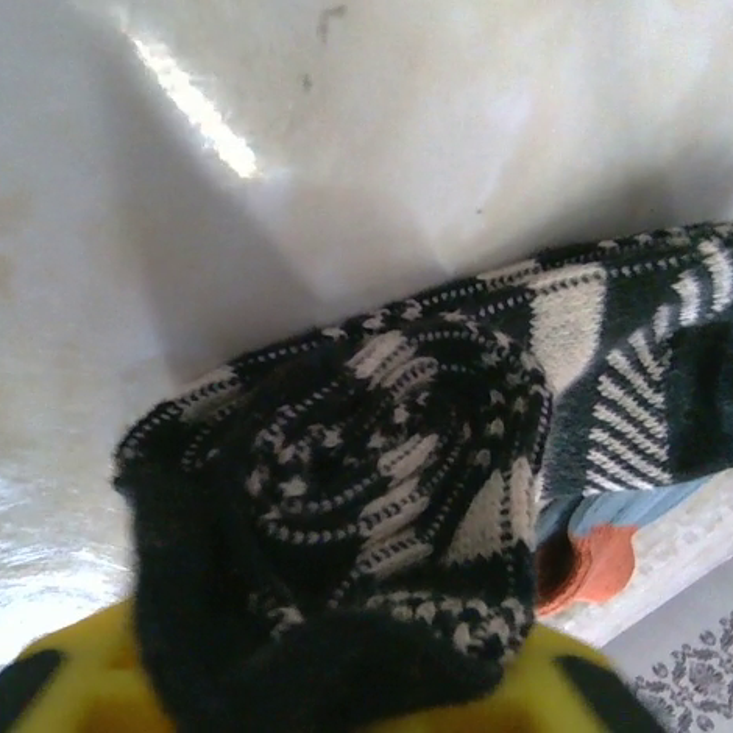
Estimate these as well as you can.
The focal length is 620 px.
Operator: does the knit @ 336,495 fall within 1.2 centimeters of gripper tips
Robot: No.
